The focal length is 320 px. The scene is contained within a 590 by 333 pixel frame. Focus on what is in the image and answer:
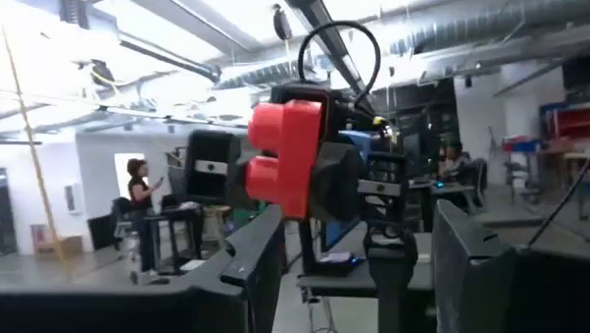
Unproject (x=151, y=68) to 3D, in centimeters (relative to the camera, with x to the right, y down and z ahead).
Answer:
(-195.0, -133.1, 432.5)

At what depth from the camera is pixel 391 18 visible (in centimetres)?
380.3

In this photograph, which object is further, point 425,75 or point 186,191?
point 425,75

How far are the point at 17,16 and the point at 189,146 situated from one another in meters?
3.482

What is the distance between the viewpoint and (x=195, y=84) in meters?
4.829

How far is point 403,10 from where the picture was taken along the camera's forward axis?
380.2cm

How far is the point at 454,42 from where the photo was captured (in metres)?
4.038

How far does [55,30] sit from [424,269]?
3.693m

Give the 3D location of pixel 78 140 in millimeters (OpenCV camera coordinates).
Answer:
(-3536, -417, 5180)

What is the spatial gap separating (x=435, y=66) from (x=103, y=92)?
480.8 centimetres

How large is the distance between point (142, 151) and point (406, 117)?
4366 mm

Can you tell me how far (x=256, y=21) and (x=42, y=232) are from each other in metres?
4.724

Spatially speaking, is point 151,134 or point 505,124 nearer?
point 505,124

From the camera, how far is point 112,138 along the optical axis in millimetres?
5304

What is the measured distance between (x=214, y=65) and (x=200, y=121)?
4.089 ft

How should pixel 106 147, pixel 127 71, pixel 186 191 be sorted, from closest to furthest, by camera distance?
1. pixel 186 191
2. pixel 127 71
3. pixel 106 147

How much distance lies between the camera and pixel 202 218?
174.76 inches

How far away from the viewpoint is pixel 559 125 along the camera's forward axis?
450.2cm

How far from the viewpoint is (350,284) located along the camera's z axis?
3.522 ft

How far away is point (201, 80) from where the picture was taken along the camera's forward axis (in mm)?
4744

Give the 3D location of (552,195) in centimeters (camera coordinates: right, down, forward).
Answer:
(363.7, 41.5, 440.3)

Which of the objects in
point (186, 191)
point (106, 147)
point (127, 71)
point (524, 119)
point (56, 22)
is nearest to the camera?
point (186, 191)

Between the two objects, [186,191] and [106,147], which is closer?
[186,191]
